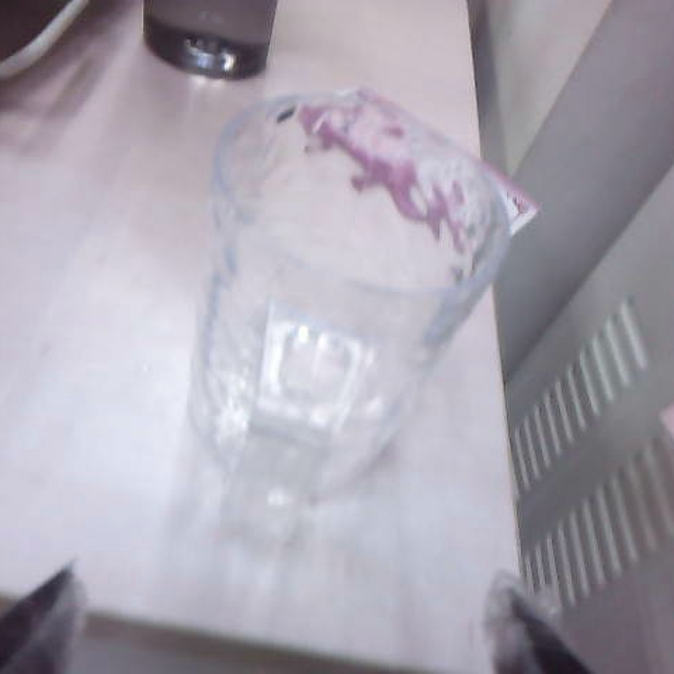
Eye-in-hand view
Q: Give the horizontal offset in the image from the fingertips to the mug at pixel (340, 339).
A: Right by 0.008 m.
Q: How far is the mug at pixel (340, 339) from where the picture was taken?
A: 0.148 m.
